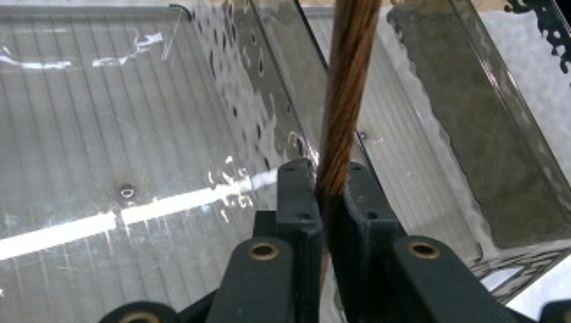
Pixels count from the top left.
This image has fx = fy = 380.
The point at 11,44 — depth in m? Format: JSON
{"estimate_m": 0.217}
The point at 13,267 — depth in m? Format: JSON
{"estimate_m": 0.179}
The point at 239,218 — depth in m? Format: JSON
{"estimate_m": 0.237}
